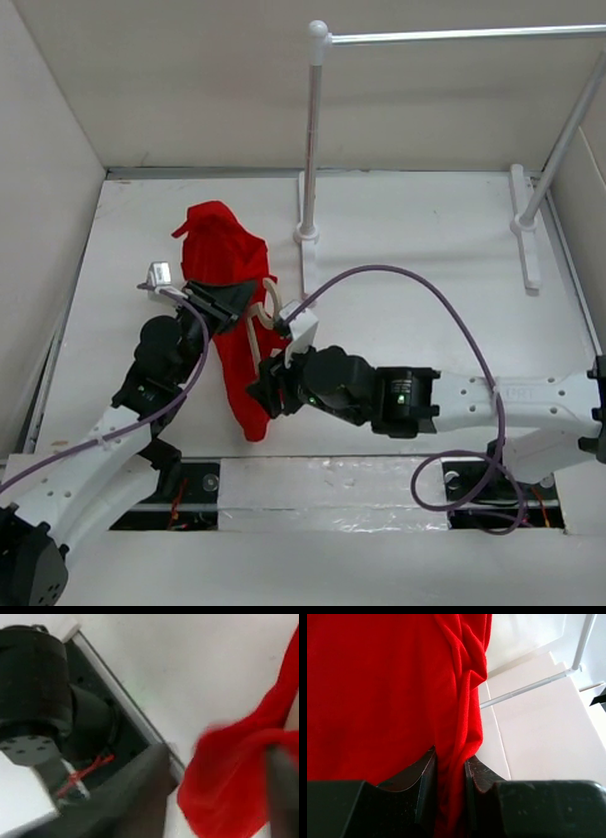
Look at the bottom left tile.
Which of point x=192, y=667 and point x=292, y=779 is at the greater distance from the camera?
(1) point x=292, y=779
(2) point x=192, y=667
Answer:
2
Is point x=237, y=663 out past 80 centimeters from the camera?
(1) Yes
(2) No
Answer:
2
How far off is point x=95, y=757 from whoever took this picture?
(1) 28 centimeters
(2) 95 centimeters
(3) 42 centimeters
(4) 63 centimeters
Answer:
3
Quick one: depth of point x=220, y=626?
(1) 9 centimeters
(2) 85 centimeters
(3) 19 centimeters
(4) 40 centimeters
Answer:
4
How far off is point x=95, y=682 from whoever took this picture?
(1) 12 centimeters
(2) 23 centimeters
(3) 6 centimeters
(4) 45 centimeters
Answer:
4
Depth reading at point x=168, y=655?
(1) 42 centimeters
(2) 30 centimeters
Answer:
1
